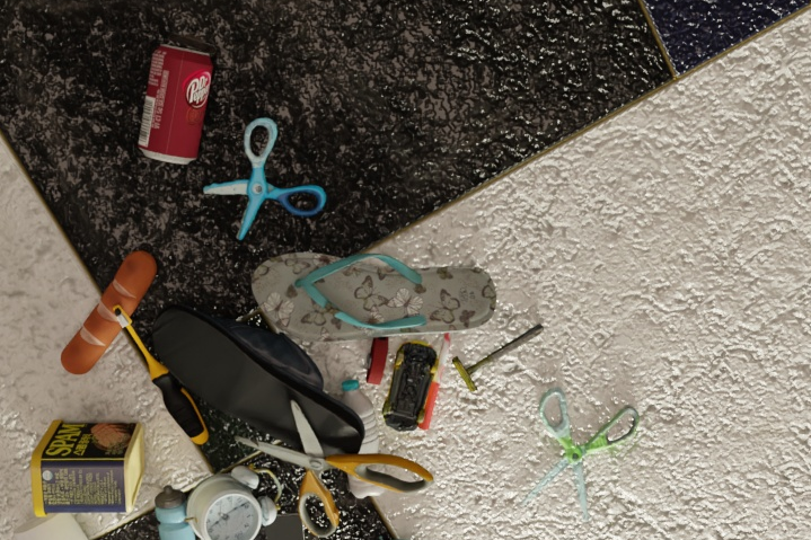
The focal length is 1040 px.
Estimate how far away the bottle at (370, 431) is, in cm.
118.3
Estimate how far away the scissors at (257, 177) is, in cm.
112.5
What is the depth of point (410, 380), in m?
1.155
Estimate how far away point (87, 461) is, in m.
1.125
